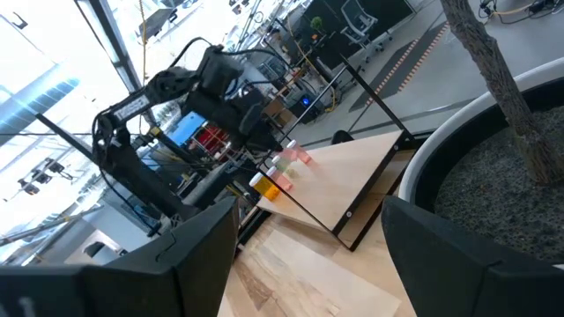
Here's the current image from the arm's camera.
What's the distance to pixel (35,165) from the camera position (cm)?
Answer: 344
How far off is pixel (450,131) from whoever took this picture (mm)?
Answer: 189
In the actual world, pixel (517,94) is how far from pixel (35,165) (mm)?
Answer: 4554
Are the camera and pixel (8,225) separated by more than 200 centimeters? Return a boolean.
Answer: true
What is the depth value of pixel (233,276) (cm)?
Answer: 66
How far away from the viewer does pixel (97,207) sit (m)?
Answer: 3.72
